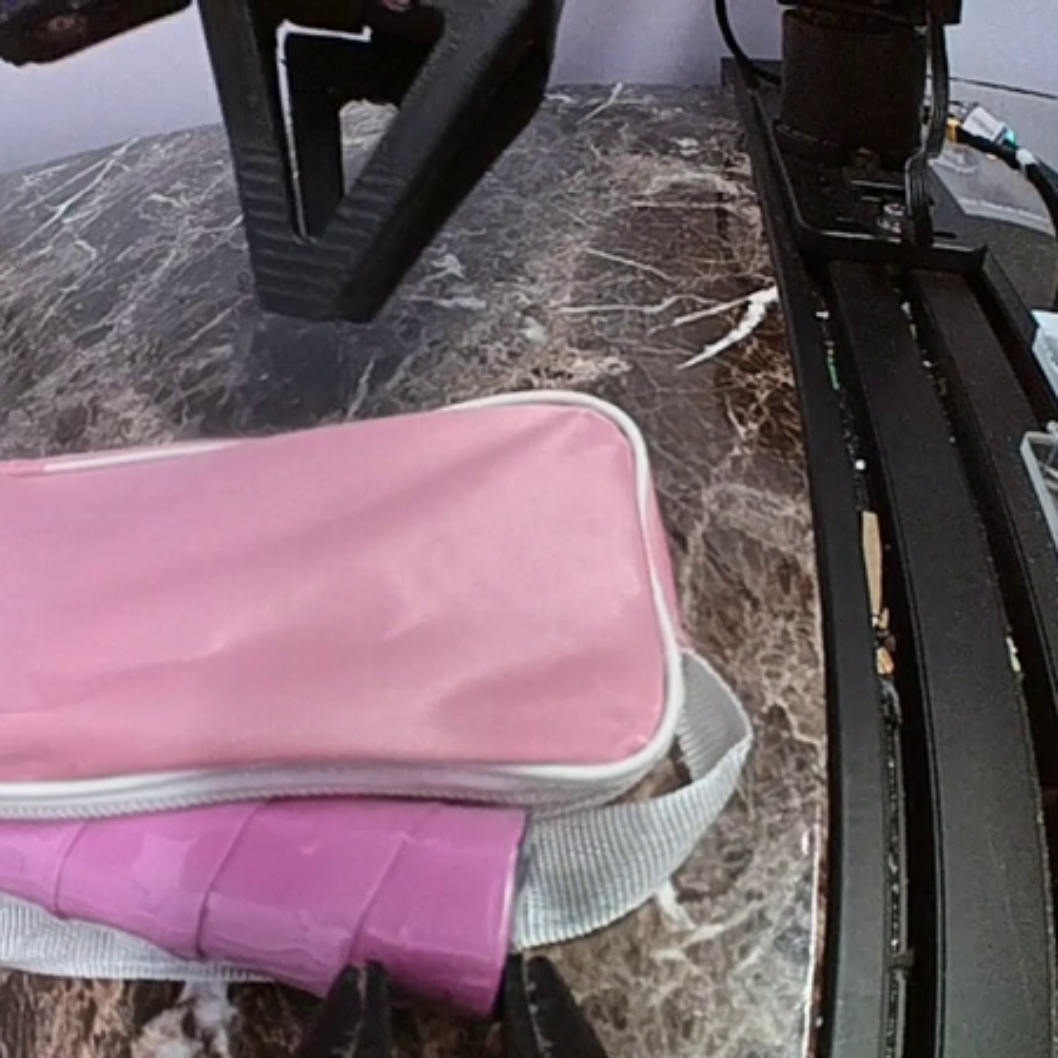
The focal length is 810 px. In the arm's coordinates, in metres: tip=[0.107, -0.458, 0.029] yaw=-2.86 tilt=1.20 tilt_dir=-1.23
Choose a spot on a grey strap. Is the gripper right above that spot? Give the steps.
Grey strap: pixel (636, 845)
Where the gripper would land: (466, 1022)
Gap right in the image ≈ 0.027 m
Gap up in the image ≈ 0.022 m
Image right, in the arm's axes = (cos(yaw), sin(yaw)) = (cos(-2.86), sin(-2.86)) = (-0.961, -0.278)
Image up, in the arm's axes = (-sin(yaw), cos(yaw)) = (0.278, -0.961)
Move = gap right × image right + gap up × image up = 0.027 × (-0.961, -0.278) + 0.022 × (0.278, -0.961) = (-0.020, -0.029) m
Target = tip + move = (0.107, -0.458) + (-0.020, -0.029) = (0.087, -0.487) m
Distance to move = √((-0.020)² + (-0.029)²) = 0.035 m
Lined up (within 0.02 m)? 0.035 ≥ 0.02, so no
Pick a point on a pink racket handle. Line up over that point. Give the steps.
Pink racket handle: pixel (261, 869)
Where the gripper would land: (466, 1022)
Gap right in the image ≈ -0.024 m
Gap up in the image ≈ 0.015 m
Image right, in the arm's axes = (cos(yaw), sin(yaw)) = (cos(-2.86), sin(-2.86)) = (-0.961, -0.278)
Image up, in the arm's axes = (-sin(yaw), cos(yaw)) = (0.278, -0.961)
Move = gap right × image right + gap up × image up = -0.024 × (-0.961, -0.278) + 0.015 × (0.278, -0.961) = (0.027, -0.008) m
Target = tip + move = (0.107, -0.458) + (0.027, -0.008) = (0.134, -0.466) m
Distance to move = √(0.027² + (-0.008)²) = 0.028 m
Lined up already (within 0.02 m)? 0.028 ≥ 0.02, so no
